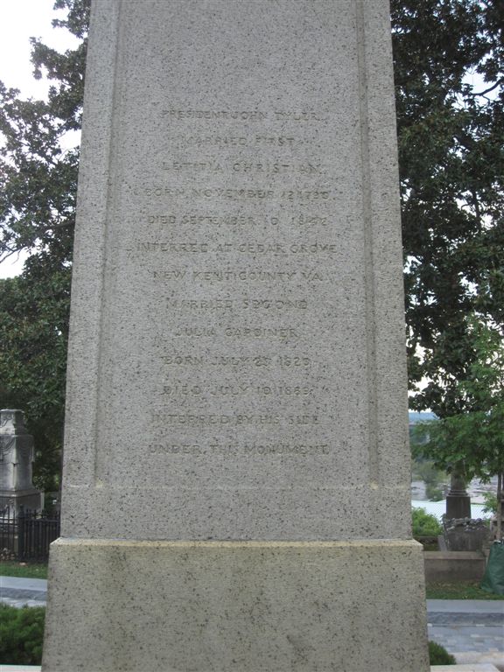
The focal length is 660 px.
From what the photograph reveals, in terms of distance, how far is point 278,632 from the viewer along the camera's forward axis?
3.36m

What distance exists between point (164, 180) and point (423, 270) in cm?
1172

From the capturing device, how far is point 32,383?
1650cm

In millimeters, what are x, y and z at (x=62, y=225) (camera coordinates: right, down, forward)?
(-5255, -3071, 18219)

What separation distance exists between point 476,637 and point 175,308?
26.0 feet

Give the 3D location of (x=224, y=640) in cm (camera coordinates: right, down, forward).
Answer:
(-14, 156, 335)

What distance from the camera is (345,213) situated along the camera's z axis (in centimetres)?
389

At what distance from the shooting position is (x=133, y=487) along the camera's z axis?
3605mm

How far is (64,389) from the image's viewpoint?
16266 mm

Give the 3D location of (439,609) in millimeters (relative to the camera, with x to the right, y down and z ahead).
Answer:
(3025, 4408, 10586)

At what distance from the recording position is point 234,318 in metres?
3.79

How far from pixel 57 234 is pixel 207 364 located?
632 inches

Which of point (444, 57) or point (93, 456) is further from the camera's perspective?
point (444, 57)

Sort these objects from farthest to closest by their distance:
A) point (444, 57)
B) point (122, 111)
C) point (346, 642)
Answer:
1. point (444, 57)
2. point (122, 111)
3. point (346, 642)

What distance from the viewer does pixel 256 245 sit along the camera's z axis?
12.7 feet

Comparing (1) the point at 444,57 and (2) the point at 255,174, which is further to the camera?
(1) the point at 444,57

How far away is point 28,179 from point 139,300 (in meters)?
16.4

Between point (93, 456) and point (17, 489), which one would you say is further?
point (17, 489)

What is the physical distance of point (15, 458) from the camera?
19703 mm

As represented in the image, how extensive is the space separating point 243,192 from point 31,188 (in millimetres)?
16174

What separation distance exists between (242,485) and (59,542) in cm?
101

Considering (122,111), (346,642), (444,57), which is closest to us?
(346,642)

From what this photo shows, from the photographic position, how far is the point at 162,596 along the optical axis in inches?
134
